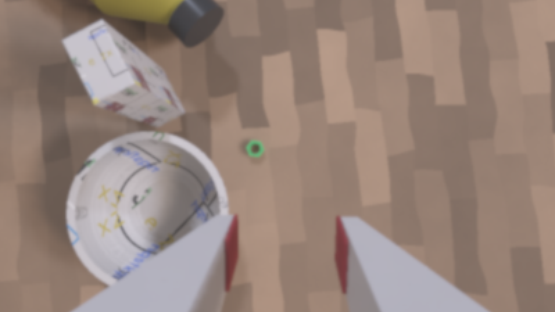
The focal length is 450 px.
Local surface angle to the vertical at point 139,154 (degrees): 27
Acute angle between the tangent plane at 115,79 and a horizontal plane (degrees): 0
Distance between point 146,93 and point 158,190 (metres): 0.085
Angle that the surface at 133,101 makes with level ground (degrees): 90
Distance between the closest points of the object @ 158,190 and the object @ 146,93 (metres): 0.007
